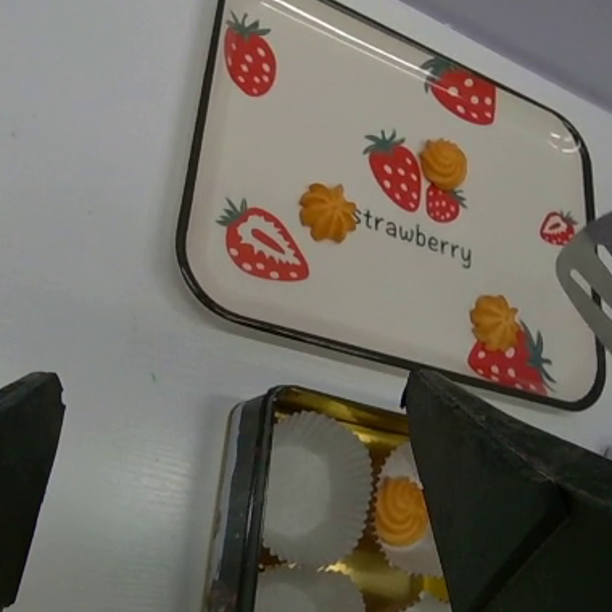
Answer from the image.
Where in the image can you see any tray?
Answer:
x=213, y=145
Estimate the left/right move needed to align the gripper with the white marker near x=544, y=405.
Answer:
The camera can't see the white marker from here.
